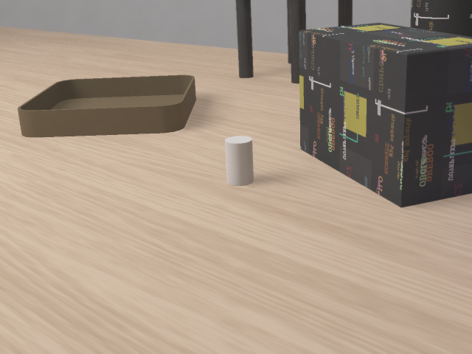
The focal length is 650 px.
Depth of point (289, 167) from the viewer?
approx. 435 mm

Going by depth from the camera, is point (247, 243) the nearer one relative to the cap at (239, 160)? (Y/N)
Y

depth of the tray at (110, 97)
approx. 659 mm

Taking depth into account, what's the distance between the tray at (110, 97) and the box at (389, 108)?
approx. 372 mm

